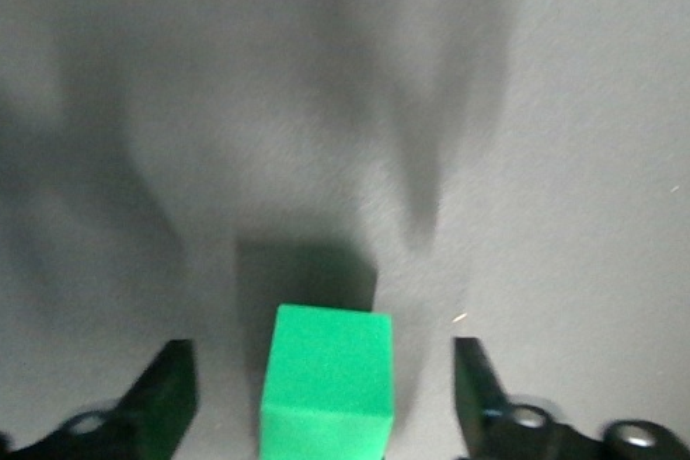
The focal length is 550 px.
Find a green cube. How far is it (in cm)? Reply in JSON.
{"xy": [328, 410], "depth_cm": 13.5}
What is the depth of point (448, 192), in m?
0.161
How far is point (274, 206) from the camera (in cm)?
15.9
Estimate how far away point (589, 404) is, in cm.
22.1
